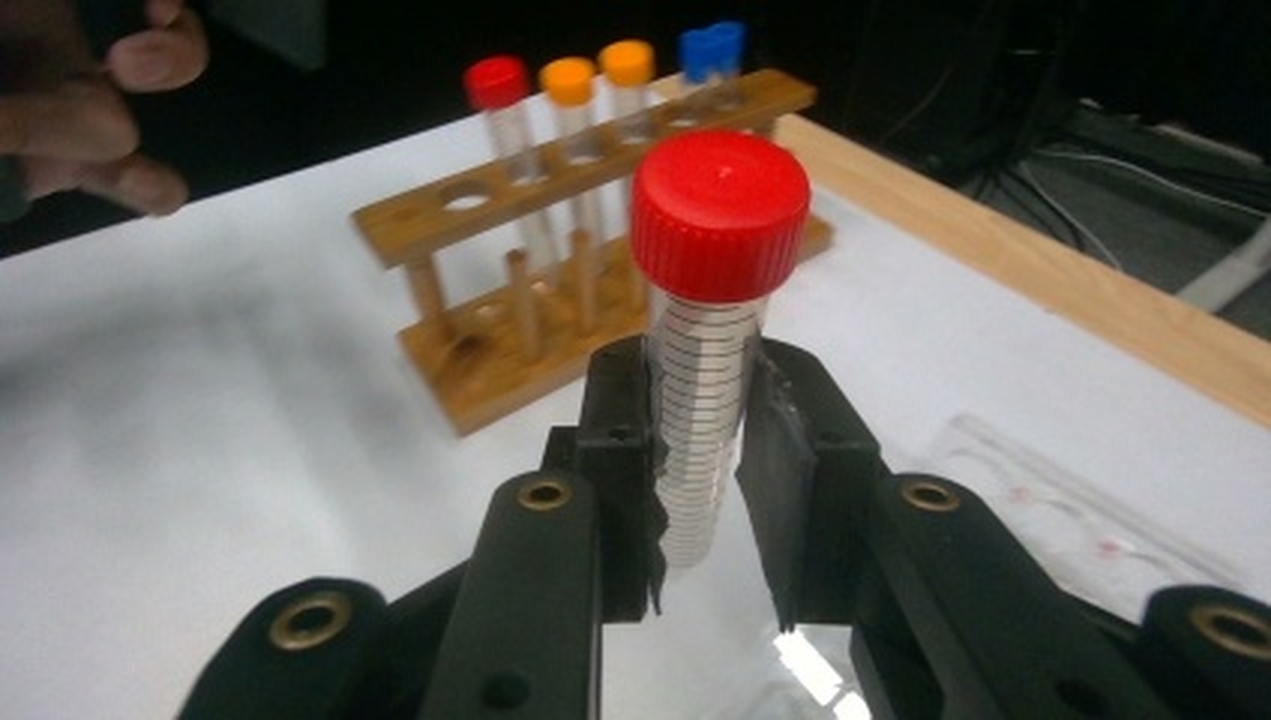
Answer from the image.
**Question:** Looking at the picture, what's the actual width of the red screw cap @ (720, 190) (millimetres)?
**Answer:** Roughly 16 mm.

